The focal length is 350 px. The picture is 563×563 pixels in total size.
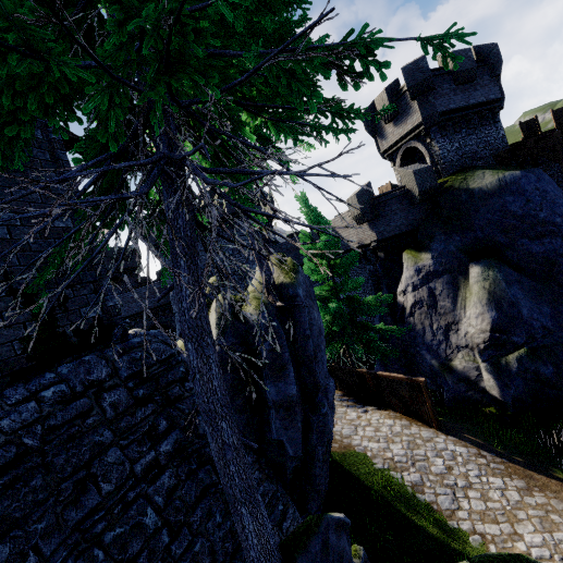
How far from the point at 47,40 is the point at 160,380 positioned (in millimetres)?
4652

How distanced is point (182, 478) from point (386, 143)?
79.9 ft

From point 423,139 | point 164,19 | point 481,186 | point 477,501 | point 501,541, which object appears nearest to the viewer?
point 164,19

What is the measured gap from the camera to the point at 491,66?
20.8 meters

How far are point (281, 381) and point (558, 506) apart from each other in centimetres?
860

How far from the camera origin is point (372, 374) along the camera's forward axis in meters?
15.0

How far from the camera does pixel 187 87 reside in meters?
4.30

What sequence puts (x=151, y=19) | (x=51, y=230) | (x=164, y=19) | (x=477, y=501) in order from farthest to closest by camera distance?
(x=477, y=501) → (x=51, y=230) → (x=164, y=19) → (x=151, y=19)

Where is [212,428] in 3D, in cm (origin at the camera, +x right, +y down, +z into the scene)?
(-59, 126, 299)

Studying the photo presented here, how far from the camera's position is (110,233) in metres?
3.18

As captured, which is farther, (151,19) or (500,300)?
(500,300)

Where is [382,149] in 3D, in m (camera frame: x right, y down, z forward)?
(7.22, -9.40, 24.80)

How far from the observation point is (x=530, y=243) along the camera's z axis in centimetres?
1666

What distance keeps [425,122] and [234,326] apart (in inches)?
748

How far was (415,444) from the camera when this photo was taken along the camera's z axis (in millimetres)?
12146

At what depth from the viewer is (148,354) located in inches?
230

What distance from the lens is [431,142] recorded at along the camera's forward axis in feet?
68.8

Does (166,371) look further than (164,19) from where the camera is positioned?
Yes

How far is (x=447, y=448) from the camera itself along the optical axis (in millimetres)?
11777

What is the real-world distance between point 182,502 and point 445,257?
662 inches

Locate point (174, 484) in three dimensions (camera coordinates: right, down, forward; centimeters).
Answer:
(-159, 302, 522)

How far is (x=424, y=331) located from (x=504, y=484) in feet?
27.9

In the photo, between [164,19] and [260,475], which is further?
[260,475]
